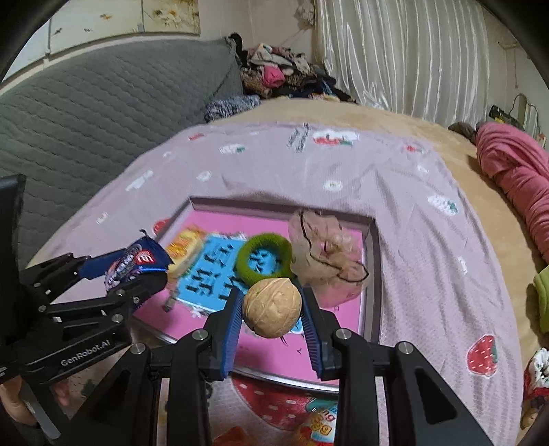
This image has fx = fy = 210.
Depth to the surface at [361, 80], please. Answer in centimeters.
152.8 cm.

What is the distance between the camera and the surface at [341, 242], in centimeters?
22.3 cm.

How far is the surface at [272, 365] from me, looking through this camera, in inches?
7.0 in.

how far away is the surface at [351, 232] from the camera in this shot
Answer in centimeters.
28.7 cm.

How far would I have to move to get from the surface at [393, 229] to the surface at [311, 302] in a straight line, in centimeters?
24.6 cm.

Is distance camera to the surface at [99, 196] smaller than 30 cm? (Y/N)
N.

